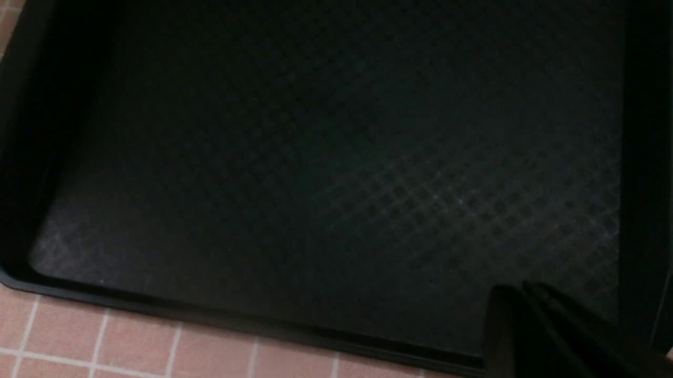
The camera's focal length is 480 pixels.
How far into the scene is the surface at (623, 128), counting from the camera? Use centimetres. 30.6 centimetres
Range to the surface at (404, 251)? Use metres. 0.297 metres
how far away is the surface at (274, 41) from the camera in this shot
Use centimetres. 34.4 centimetres
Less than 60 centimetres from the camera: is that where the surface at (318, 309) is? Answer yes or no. yes
